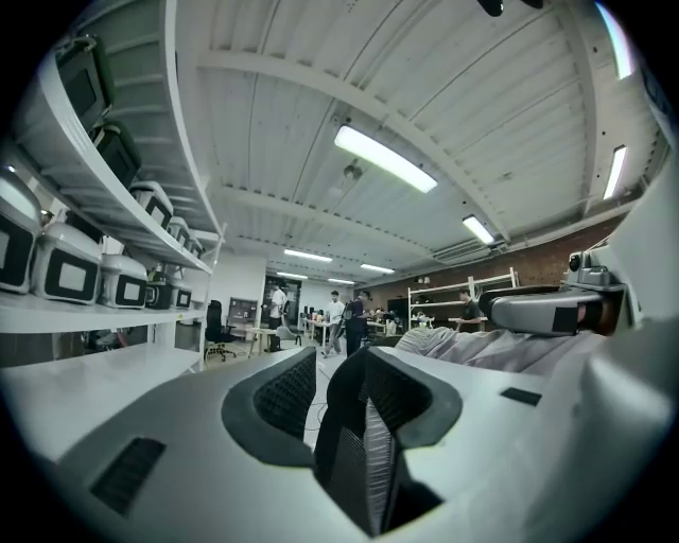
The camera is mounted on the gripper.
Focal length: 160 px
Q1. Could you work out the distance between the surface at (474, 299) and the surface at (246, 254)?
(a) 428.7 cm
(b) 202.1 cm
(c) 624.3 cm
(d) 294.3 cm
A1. (c) 624.3 cm

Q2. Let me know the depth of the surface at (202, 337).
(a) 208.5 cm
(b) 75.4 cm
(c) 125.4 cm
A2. (c) 125.4 cm

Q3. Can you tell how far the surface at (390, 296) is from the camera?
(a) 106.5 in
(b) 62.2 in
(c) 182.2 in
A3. (c) 182.2 in

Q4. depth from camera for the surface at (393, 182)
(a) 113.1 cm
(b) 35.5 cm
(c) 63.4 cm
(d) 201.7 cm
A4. (d) 201.7 cm

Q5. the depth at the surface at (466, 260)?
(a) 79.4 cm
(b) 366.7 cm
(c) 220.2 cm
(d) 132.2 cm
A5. (b) 366.7 cm

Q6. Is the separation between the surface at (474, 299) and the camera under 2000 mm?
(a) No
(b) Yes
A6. (a) No

